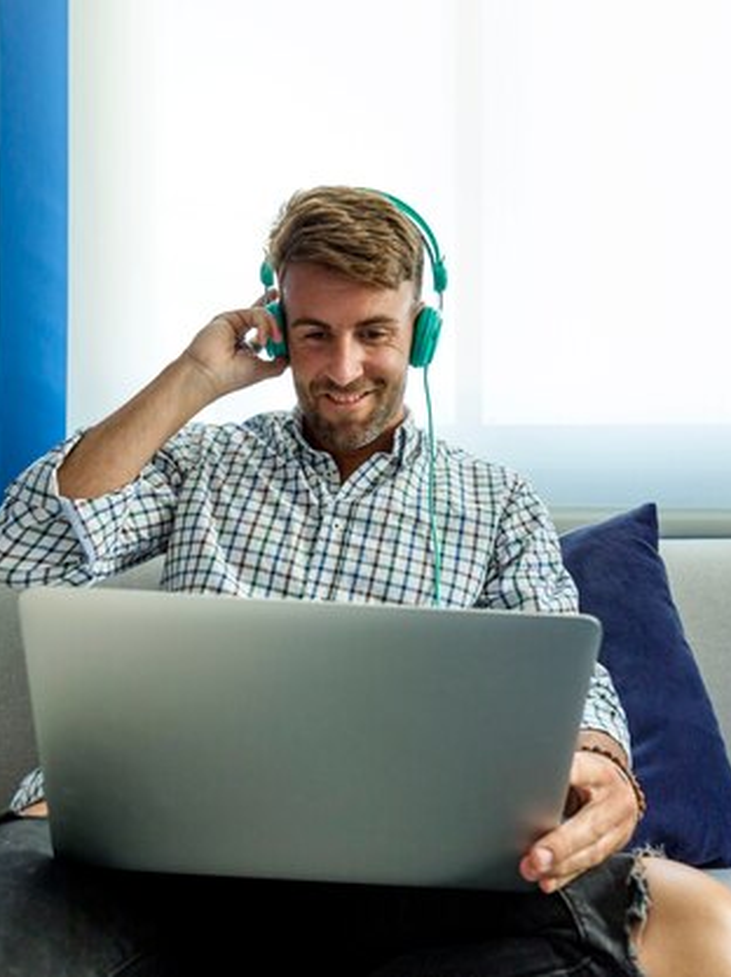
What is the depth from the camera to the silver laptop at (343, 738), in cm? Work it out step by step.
Opposite edges: (32, 723), (573, 756)
Actual size across the view ≈ 34.5 cm
Size in pixels = √((573 - 32)² + (756 - 723)²) = 542 px
Focal length ≈ 1500 px
Depth = focal length · actual size / size in pixels = 1500 · 34.5 / 542 = 95.5 cm
